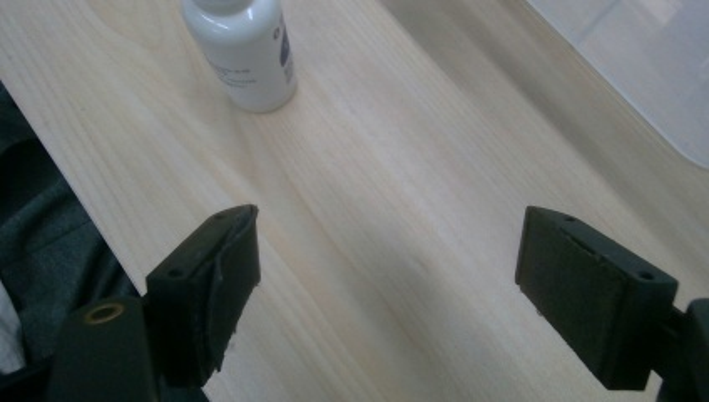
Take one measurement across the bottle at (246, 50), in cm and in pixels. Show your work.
Actual span ≈ 2.9 cm
Edges: (207, 60), (289, 41)
Apparent span = √((289 - 207)² + (60 - 41)²) = 84 px
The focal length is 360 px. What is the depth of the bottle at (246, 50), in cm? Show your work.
Depth = focal length · actual span / apparent span = 360 · 2.9 / 84 = 12.4 cm
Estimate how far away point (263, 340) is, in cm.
14.3
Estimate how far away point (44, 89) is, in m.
0.160
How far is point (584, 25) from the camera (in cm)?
17.3
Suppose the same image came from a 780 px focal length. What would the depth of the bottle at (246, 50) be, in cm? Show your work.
Depth = focal length · actual span / apparent span = 780 · 2.9 / 84 = 26.9 cm
